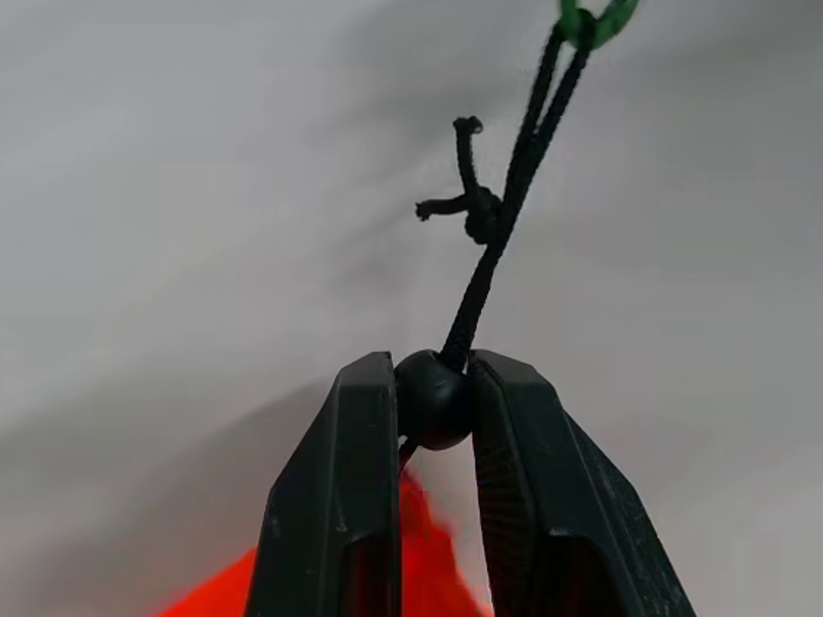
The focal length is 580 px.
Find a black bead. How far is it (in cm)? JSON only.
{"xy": [433, 400], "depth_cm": 9.3}
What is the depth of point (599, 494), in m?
0.065
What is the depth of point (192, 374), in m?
0.130
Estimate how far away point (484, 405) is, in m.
0.084
